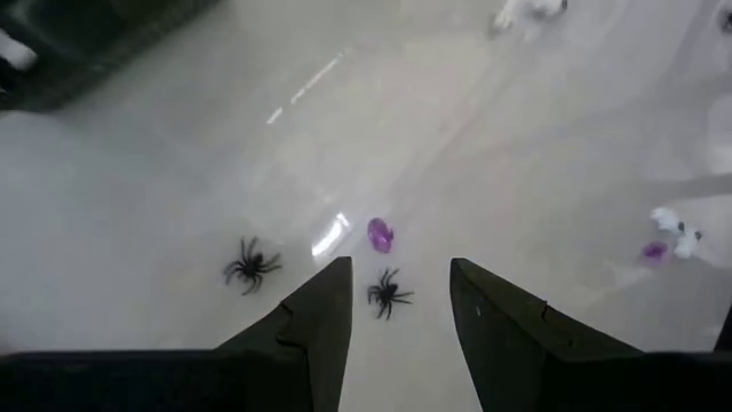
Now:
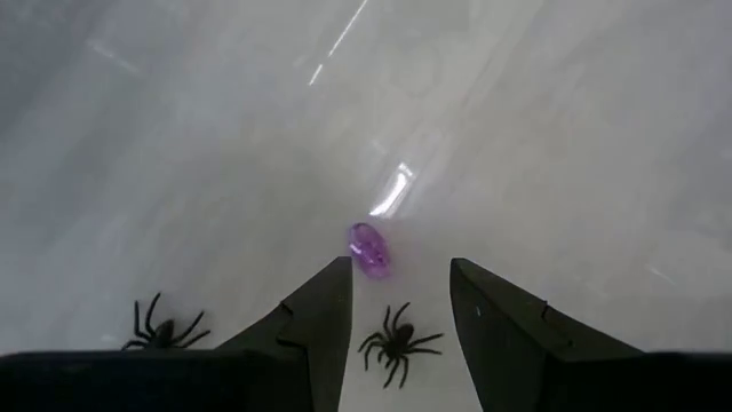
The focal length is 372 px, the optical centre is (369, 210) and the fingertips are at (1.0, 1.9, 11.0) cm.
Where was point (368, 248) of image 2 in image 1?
[380, 234]
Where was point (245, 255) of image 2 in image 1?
[309, 225]
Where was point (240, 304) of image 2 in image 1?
[300, 254]
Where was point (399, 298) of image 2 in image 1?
[394, 266]
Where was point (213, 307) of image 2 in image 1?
[285, 252]
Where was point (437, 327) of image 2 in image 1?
[412, 288]
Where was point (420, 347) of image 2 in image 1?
[400, 299]
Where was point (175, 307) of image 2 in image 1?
[264, 247]
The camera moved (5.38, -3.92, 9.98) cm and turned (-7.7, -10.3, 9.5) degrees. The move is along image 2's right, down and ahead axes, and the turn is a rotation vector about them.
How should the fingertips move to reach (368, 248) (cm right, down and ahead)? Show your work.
In image 1: (380, 234)
Lens distortion: small
Without the rotation = (380, 234) rotated by (7.7, 10.3, -9.5) degrees = (448, 176)
Disparity in x = 448 - 368 = 80 px
Pixels from centre = 448 - 369 = 79 px
Depth = (focal length × move right - pixels from centre × move ahead) / disparity = (372 × 5.38 - 79 × 9.98) / 80 = (2001.36 - 788.42) / 80 = 1212.94 / 80 = 15.2 cm
Right of the camera = (x - centre x) × depth / focal length = (368 - 369) × 15.2 / 372 = 0.0 cm
Down from the camera = (y - centre y) × depth / focal length = (248 - 210) × 15.2 / 372 = 1.6 cm
From the fingertips = (right, down, depth) - fingertips = (0.0, 1.6, 15.2) - (1.0, 1.9, 11.0) = (-1.0, -0.3, 4.2) cm
Between the fingers? no
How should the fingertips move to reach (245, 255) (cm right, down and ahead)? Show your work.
In image 1: (309, 225)
Lens distortion: small
Without the rotation = (309, 225) rotated by (7.7, 10.3, -9.5) degrees = (375, 179)
Disparity in x = 375 - 245 = 130 px
Pixels from centre = 375 - 369 = 6 px
Depth = (focal length × move right - pixels from centre × move ahead) / disparity = (372 × 5.38 - 6 × 9.98) / 130 = (2001.36 - 59.88) / 130 = 1941.48 / 130 = 14.9 cm
Right of the camera = (x - centre x) × depth / focal length = (245 - 369) × 14.9 / 372 = -5.0 cm
Down from the camera = (y - centre y) × depth / focal length = (255 - 210) × 14.9 / 372 = 1.8 cm
From the fingertips = (right, down, depth) - fingertips = (-5.0, 1.8, 14.9) - (1.0, 1.9, 11.0) = (-6.0, -0.1, 3.9) cm
Between the fingers? no
